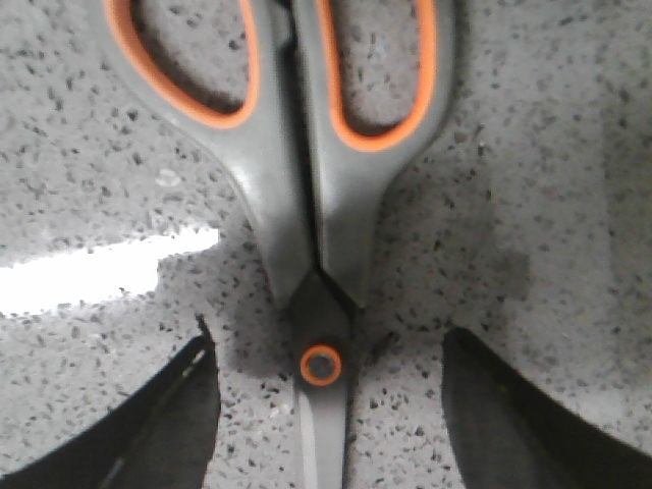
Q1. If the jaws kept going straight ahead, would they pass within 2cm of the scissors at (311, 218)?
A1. no

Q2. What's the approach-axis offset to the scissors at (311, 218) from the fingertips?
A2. 16mm

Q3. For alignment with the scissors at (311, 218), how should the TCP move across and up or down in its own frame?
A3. 5mm left / 32mm up

